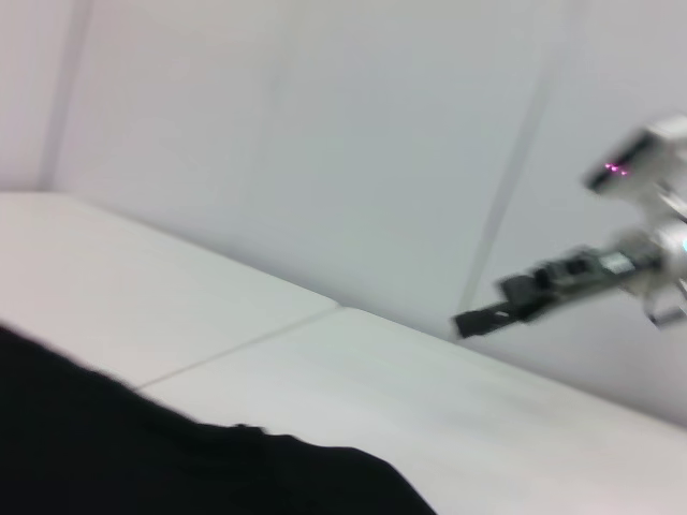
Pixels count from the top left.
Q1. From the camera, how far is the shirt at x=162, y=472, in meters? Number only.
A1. 0.447

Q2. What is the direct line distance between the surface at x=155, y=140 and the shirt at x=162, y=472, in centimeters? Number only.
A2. 74.3

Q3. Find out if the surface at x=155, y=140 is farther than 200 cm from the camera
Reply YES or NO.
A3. NO

